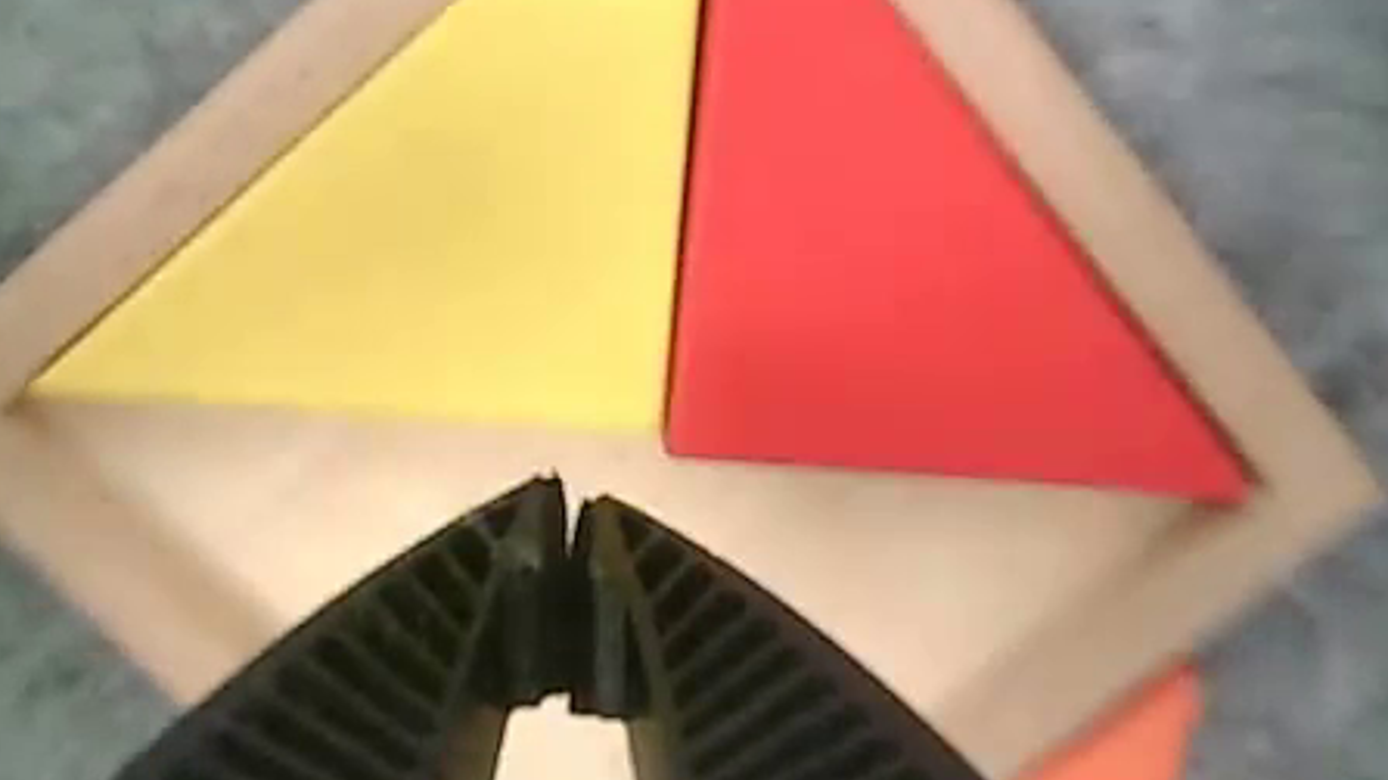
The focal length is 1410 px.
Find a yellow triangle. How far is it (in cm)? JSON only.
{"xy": [454, 256], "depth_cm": 15.2}
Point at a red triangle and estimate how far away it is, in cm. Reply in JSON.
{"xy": [889, 306], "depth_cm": 15.4}
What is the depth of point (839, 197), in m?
0.151
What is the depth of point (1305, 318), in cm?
16.5
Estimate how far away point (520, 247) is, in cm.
15.2
